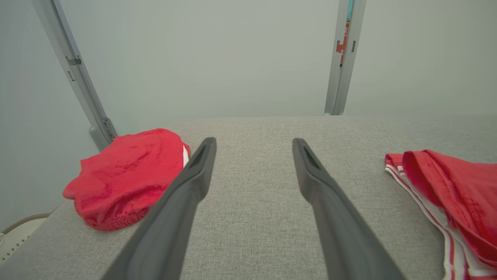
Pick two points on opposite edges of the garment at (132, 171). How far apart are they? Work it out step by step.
True size ≈ 16.8 cm
Endpoints: (79, 215), (177, 135)
Size in the image = √((177 − 79)² + (215 − 135)²) = 127 px
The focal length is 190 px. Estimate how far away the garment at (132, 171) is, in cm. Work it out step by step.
Distance from the camera = focal length × true size / size in the image = 190 × 16.8 / 127 = 25.1 cm
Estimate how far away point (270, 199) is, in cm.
24.1
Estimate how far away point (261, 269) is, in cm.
17.8
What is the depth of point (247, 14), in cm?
61.2
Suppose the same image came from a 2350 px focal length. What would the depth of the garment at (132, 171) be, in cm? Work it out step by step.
Distance from the camera = focal length × true size / size in the image = 2350 × 16.8 / 127 = 310.9 cm
